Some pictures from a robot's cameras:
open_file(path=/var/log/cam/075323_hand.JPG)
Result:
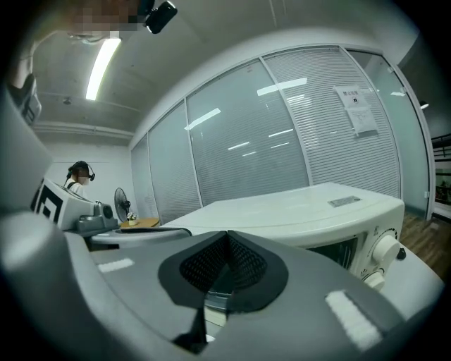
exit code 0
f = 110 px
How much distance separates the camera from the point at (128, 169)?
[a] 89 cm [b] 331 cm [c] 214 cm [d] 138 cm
c
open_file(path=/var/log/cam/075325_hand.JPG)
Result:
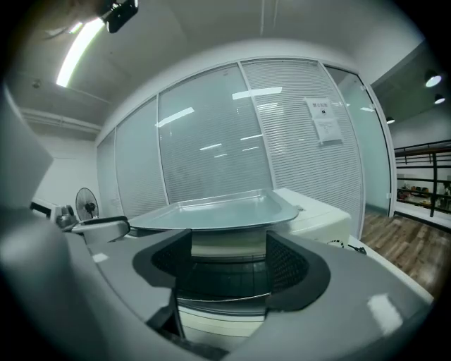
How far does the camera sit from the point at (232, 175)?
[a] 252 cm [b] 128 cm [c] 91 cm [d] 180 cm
c
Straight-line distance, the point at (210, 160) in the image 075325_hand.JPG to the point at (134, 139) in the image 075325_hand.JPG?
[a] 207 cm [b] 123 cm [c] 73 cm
b
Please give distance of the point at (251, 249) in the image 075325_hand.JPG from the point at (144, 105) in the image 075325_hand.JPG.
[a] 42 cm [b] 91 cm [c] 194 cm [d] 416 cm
c
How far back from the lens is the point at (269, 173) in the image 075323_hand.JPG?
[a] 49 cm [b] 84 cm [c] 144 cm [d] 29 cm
b
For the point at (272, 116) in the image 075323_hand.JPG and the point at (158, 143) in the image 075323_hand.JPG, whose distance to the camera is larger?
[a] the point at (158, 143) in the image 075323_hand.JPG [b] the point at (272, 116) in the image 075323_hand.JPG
a
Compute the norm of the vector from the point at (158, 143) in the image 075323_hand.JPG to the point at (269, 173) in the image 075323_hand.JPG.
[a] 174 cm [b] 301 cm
a
